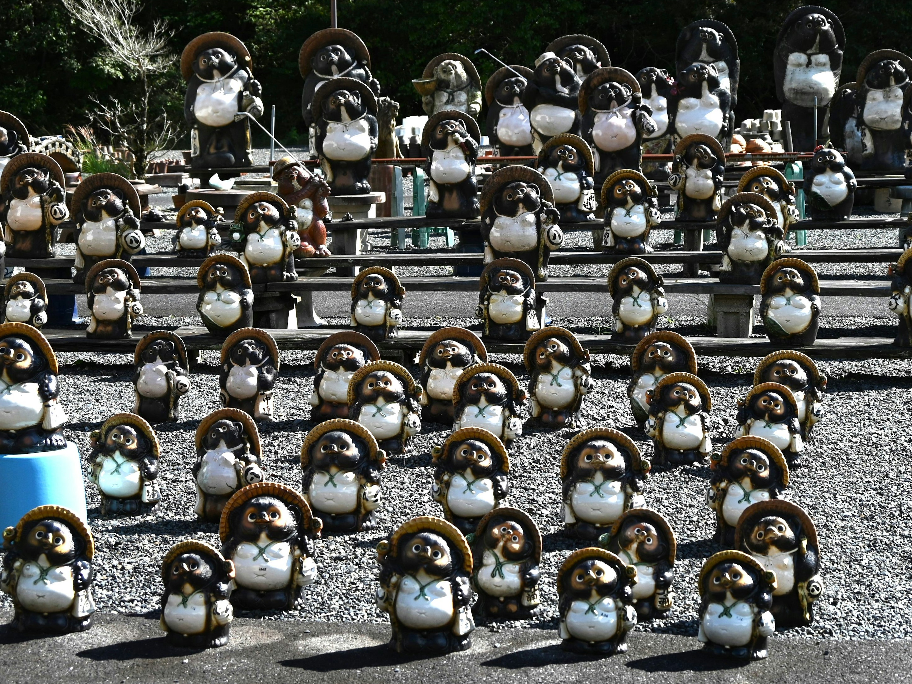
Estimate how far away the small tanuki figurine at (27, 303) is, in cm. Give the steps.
Endpoints: (26, 271), (26, 323)
True size ≈ 30.4 cm
Size in pixels = 323 - 271 = 52 px
Focal length ≈ 1390 px
Distance = focal length × true size / size in pixels = 1390 × 30.4 / 52 = 812.6 cm
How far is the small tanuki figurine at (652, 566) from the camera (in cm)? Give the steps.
Endpoints: (620, 516), (670, 609)
True size ≈ 34.5 cm
Size in pixels = √((670 - 620)² + (609 - 516)²) = 106 px
Distance = focal length × true size / size in pixels = 1390 × 34.5 / 106 = 452.4 cm
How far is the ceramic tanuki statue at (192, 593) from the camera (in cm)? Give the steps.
Endpoints: (196, 540), (196, 647)
True size ≈ 33.4 cm
Size in pixels = 647 - 540 = 107 px
Distance = focal length × true size / size in pixels = 1390 × 33.4 / 107 = 433.9 cm
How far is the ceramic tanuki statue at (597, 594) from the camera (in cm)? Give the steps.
Endpoints: (595, 547), (595, 653)
True size ≈ 32.4 cm
Size in pixels = 653 - 547 = 106 px
Distance = focal length × true size / size in pixels = 1390 × 32.4 / 106 = 424.9 cm
